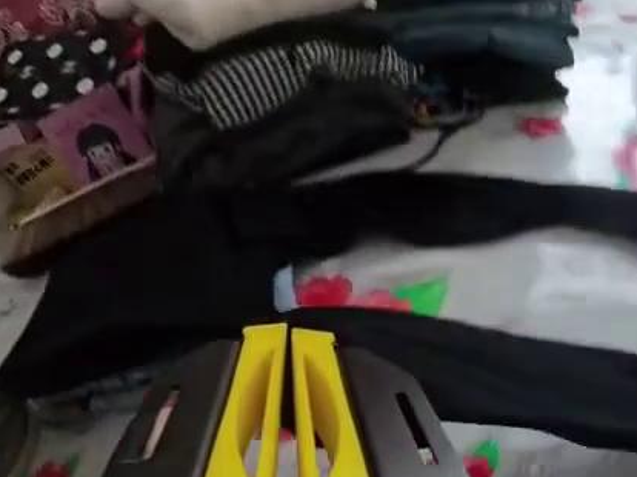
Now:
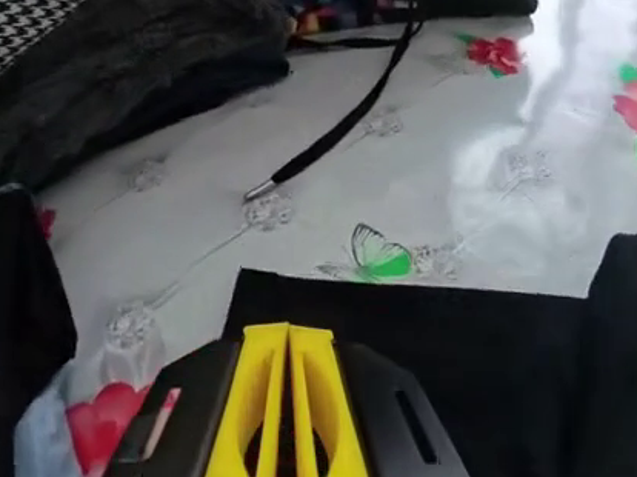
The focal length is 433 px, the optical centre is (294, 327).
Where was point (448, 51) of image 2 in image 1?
[505, 126]
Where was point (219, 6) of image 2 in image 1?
[370, 98]
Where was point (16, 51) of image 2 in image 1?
[266, 110]
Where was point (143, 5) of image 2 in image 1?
[330, 94]
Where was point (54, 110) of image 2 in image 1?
[281, 146]
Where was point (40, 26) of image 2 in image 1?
[280, 99]
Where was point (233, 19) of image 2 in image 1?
[379, 106]
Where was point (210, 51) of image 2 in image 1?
[366, 123]
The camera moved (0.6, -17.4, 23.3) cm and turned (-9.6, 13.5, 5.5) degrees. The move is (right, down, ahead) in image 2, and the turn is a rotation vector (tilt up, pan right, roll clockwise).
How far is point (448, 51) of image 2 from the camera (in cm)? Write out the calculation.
Same point in image 1: (505, 126)
Lens distortion: too large to triangulate
Estimated depth: about 35.0 cm
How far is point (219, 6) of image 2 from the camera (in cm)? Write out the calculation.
Same point in image 1: (370, 98)
Lens distortion: too large to triangulate
Estimated depth: about 29.6 cm
